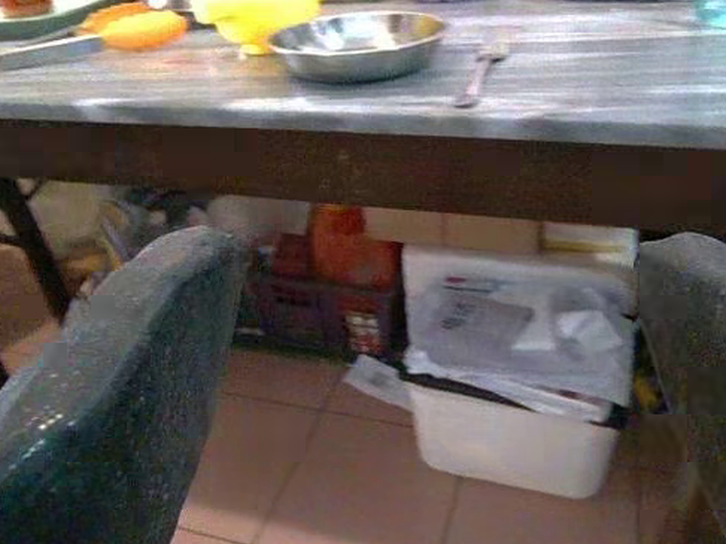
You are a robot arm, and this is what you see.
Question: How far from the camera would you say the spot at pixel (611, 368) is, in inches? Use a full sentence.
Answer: Looking through the camera, the spot at pixel (611, 368) is about 31.1 inches away.

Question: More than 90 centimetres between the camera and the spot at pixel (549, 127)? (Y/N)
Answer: N

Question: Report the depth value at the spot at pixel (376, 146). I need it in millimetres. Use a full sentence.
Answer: The estimated depth of the spot at pixel (376, 146) from the camera is 475 millimetres.

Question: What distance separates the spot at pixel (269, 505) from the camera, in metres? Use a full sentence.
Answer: The spot at pixel (269, 505) lies at roughly 0.982 metres from the camera.

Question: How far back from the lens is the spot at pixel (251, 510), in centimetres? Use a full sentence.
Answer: The camera sees the spot at pixel (251, 510) at a depth of 98.0 centimetres.

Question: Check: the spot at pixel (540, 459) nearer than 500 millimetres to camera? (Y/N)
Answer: N

